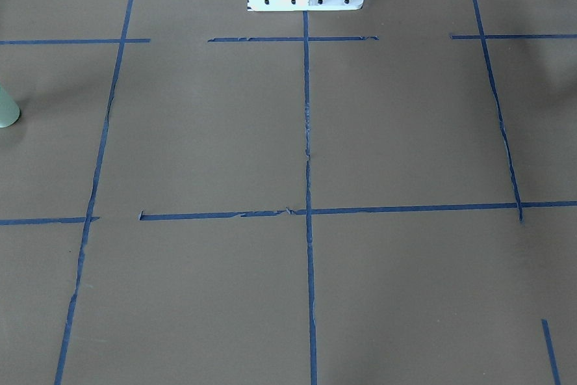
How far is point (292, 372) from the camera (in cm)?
72.4
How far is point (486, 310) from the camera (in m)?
0.778
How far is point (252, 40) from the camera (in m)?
0.986
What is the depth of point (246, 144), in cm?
88.5
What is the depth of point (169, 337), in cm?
74.1
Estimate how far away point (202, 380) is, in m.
0.716
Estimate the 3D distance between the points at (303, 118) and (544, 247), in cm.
52.2
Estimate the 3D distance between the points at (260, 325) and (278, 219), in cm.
18.4
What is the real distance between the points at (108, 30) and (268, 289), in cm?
66.3
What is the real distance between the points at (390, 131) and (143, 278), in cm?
53.3
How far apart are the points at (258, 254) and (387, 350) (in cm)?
27.3
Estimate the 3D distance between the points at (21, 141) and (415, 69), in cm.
80.4
